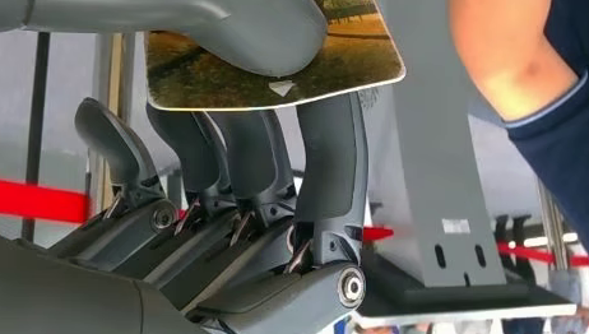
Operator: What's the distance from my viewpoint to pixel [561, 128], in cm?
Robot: 37.1 centimeters or so.
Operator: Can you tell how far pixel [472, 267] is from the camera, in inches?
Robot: About 35.6 inches.
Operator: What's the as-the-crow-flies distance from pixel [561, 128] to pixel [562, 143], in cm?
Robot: 1.1 centimeters or so.
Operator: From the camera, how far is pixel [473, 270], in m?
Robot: It's 0.902 meters away.
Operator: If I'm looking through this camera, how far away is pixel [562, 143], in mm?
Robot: 374 millimeters or so.
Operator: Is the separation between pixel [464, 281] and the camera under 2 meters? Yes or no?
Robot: yes
